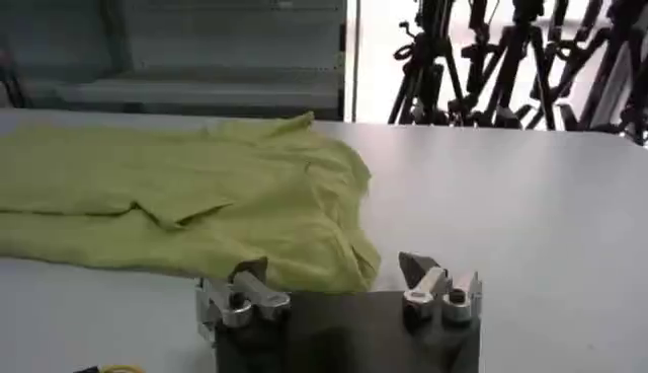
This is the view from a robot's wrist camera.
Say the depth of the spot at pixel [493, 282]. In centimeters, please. About 23.3 centimeters.
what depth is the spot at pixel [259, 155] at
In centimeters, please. About 42.1 centimeters.
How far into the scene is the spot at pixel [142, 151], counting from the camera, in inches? About 17.2 inches.
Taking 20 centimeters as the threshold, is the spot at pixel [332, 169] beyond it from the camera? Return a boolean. True
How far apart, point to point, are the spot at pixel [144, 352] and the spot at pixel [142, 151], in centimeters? About 32.3 centimeters.
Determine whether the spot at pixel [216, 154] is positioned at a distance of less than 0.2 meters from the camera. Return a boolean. False
